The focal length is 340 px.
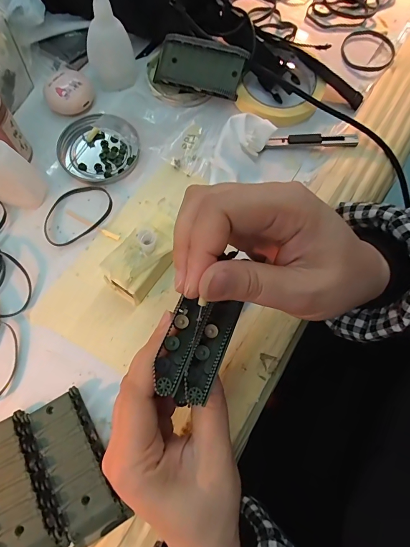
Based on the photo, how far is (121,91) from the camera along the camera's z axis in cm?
36.4

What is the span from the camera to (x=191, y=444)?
0.604 feet

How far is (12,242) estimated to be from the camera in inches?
11.69

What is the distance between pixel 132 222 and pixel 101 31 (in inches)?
7.09

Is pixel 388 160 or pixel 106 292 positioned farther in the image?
pixel 388 160

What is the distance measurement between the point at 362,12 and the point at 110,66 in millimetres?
325

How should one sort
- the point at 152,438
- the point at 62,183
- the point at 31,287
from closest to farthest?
the point at 152,438, the point at 31,287, the point at 62,183

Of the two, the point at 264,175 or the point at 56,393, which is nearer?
the point at 56,393

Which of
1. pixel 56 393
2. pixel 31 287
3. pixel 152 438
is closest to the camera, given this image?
pixel 152 438

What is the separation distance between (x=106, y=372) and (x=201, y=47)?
321mm

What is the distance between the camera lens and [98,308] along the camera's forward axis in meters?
0.282

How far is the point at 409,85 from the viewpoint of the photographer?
38.4cm

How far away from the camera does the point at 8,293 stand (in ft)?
0.917

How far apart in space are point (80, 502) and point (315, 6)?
0.567m

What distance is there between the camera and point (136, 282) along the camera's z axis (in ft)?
0.853

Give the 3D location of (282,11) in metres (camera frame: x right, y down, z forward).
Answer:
(0.094, -0.321, 0.424)

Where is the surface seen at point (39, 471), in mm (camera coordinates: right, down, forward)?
(-116, 138, 226)

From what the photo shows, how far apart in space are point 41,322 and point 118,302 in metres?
0.066

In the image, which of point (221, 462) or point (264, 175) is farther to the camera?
point (264, 175)

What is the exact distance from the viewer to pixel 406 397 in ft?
0.967

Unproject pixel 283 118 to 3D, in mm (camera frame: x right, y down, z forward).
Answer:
(80, -159, 353)

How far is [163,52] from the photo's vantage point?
356 mm

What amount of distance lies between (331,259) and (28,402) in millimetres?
244
